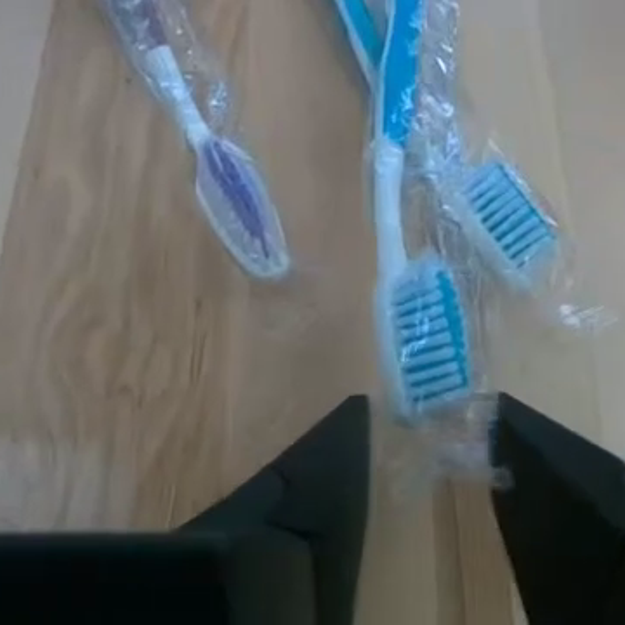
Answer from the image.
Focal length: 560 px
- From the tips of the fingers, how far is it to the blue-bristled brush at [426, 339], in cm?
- 1.7 centimeters.
